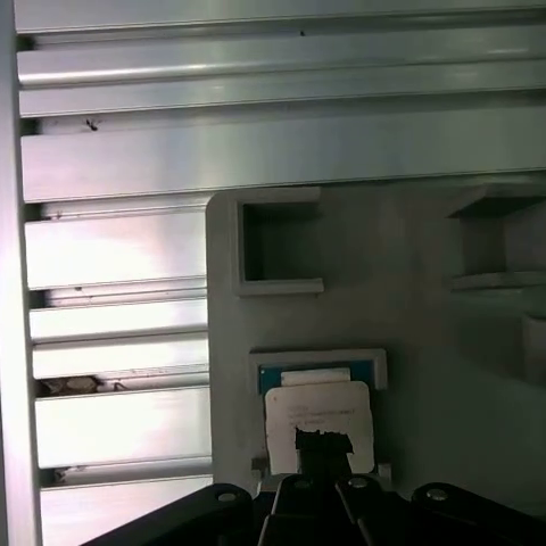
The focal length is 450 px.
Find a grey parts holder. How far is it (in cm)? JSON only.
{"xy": [516, 243], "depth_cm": 19.3}
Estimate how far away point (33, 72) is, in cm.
20.6
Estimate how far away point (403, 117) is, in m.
0.211
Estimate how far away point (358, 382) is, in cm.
18.4
